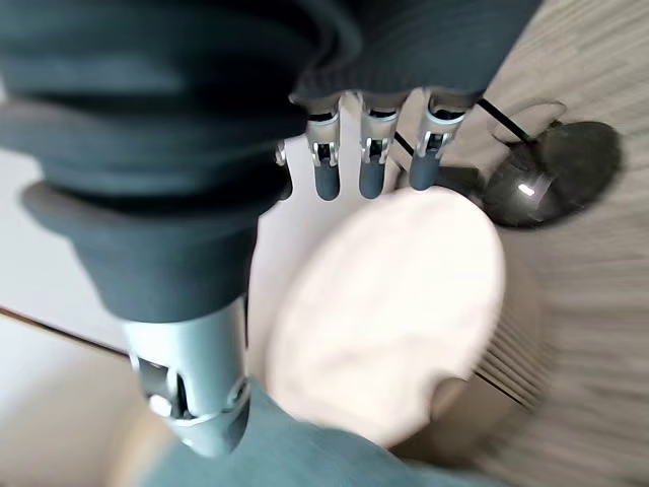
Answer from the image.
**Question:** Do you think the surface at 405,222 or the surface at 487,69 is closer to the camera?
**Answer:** surface at 487,69

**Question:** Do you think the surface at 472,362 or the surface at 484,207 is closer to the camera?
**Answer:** surface at 472,362

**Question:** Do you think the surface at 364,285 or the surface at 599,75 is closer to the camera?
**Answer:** surface at 364,285

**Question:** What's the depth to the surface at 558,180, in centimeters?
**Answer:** 73.1

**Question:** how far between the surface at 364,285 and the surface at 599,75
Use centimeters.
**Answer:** 85.3

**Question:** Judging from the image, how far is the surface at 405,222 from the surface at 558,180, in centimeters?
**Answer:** 38.3

